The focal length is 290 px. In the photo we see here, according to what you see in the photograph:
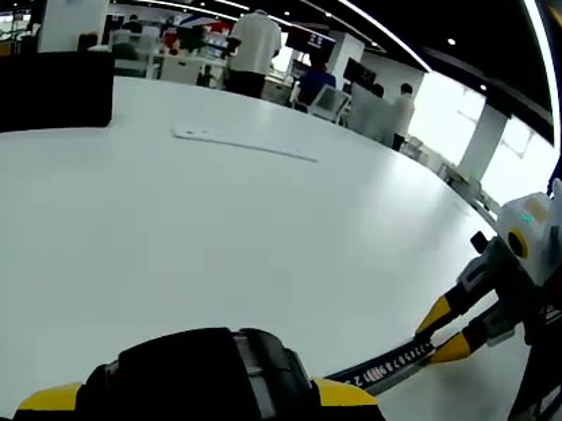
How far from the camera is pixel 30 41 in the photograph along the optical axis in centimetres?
301.8

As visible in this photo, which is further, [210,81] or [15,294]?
[210,81]

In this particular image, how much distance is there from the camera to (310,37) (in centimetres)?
348.5

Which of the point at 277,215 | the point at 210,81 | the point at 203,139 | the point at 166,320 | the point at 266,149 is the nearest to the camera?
the point at 166,320

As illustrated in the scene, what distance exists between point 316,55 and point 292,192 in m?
3.817

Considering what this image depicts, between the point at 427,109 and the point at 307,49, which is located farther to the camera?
the point at 427,109

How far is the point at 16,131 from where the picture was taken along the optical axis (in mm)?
280

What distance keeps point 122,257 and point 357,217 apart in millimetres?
334

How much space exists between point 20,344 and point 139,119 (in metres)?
0.442

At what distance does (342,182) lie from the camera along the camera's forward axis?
541 mm

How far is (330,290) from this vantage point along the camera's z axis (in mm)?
256

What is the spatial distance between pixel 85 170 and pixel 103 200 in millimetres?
66

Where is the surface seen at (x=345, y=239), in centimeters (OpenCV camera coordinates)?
(8.1, 3.4, 35.2)

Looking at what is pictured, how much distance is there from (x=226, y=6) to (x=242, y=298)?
7.245 meters

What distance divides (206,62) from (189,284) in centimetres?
350.0

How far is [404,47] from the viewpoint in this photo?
4.993m

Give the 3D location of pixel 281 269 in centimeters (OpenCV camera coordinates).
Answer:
(0.1, 5.2, 25.5)

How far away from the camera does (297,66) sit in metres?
3.742

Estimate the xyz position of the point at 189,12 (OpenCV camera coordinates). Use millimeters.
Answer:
(-1759, -4776, 5399)

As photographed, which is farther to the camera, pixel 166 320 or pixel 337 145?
pixel 337 145

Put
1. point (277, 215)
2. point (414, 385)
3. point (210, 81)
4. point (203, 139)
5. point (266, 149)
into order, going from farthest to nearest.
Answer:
point (210, 81) → point (266, 149) → point (203, 139) → point (277, 215) → point (414, 385)

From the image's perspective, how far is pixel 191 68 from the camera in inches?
118.89

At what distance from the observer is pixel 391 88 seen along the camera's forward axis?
19.996 ft
